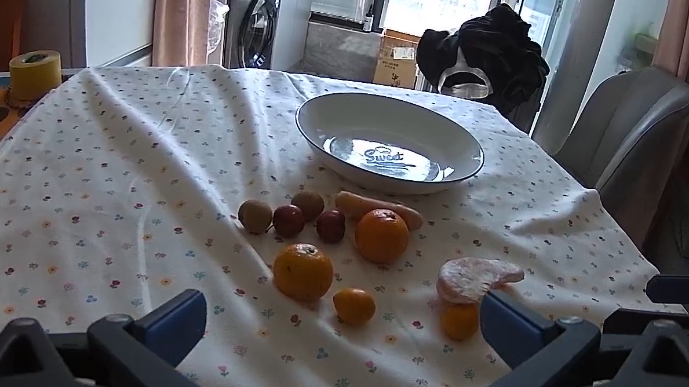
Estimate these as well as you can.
Suppose a straight sweep across the picture passes the yellow tape roll and then the small orange @ [302, 271]. Does it end on the left or right side?
Options: left | right
right
To stop the small orange @ [302, 271] from being pushed sideways into the yellow tape roll, which side of the small orange @ [302, 271] should a stopper go on, right or left, as the camera sees it?
Options: right | left
left
Compared with the yellow tape roll, does the small orange @ [302, 271] need the focus ring turned more toward minimum focus?
Options: yes | no
yes
Would the small orange @ [302, 271] take up less of the picture if it were relocated to the yellow tape roll's position?
Options: yes | no
yes
